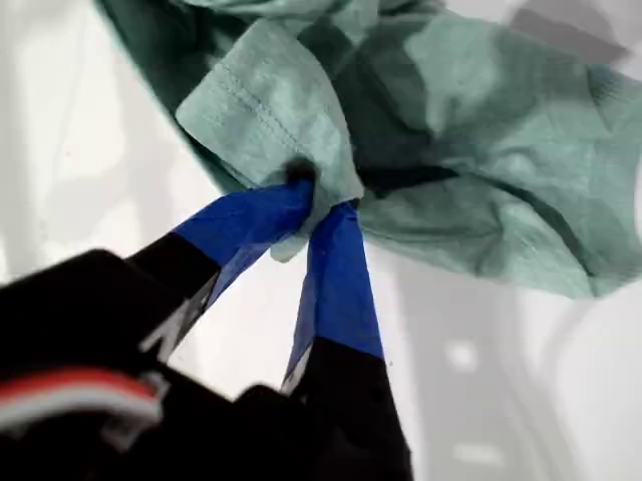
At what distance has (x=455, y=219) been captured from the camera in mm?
232

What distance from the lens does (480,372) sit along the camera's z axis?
0.878 feet

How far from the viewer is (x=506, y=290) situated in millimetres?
252

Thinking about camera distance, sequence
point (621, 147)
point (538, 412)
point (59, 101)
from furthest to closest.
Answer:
point (59, 101) > point (538, 412) > point (621, 147)

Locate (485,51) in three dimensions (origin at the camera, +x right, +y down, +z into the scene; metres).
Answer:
(0.071, -0.080, 0.211)

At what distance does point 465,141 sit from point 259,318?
0.596ft

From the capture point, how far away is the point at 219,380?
1.181 feet

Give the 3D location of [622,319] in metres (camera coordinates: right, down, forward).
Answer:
(0.141, 0.037, 0.231)

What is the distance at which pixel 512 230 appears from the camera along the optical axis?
226mm

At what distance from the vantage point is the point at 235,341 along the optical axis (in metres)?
0.346

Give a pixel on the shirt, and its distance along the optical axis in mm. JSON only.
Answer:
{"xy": [482, 170], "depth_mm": 227}

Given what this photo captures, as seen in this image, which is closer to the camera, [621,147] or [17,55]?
[621,147]

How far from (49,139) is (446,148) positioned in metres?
0.327

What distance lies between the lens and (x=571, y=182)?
21.2 cm

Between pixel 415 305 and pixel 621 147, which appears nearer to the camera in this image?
pixel 621 147

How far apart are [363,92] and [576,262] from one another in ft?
0.400

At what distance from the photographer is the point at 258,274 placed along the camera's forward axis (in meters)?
0.327

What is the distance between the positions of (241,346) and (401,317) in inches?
4.83
